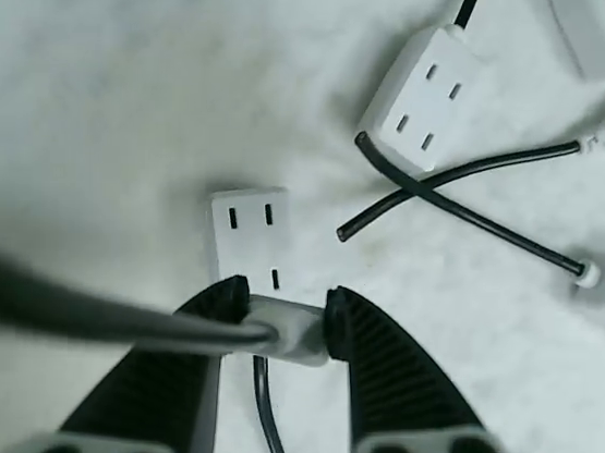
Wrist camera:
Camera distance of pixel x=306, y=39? I'd estimate 19.6 centimeters.
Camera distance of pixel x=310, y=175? I'd estimate 19.5 centimeters.
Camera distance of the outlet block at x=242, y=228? I'd estimate 18.5 centimeters.
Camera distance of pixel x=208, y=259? I'd estimate 18.3 centimeters.
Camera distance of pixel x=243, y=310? I'd estimate 12.9 centimeters.
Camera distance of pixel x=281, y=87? I'd estimate 19.3 centimeters.
